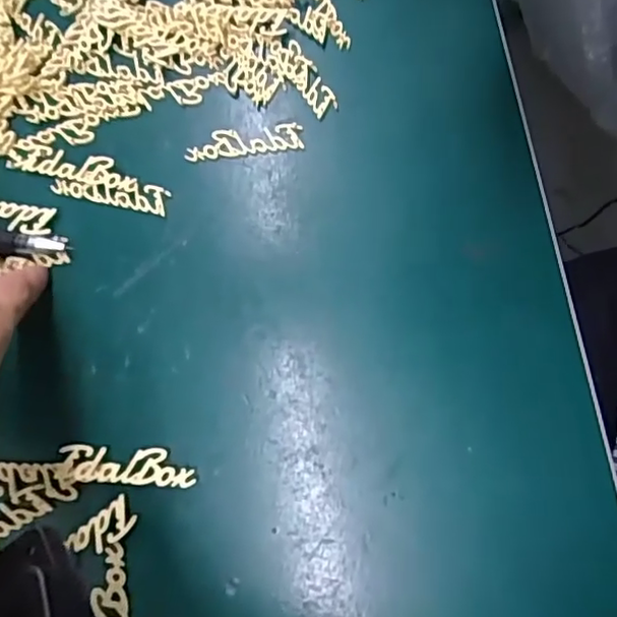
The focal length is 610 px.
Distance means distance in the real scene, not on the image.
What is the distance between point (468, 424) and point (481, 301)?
52 millimetres

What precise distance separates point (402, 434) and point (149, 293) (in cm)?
12.7

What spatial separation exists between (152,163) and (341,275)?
0.104 meters

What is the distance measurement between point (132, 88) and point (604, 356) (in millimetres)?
308

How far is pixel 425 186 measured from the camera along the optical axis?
0.903ft

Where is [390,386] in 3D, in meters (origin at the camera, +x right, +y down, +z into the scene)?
(0.037, 0.031, 0.272)

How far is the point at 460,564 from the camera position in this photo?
263mm

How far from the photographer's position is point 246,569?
27.0 centimetres

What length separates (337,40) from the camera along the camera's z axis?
0.931 ft

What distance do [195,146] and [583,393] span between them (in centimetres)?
20.7

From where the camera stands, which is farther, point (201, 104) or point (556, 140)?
point (556, 140)

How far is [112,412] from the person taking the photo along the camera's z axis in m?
0.280

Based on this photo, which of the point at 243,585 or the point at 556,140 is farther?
the point at 556,140

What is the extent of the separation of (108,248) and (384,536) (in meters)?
0.172

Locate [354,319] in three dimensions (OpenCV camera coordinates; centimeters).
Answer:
(2.1, 0.3, 27.6)

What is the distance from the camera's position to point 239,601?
26.9 centimetres

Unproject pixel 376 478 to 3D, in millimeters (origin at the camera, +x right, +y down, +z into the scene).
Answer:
(29, 67, 267)

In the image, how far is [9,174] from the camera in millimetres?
294

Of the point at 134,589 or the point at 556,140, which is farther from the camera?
the point at 556,140

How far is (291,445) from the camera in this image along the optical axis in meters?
0.272

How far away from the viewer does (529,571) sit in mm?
262
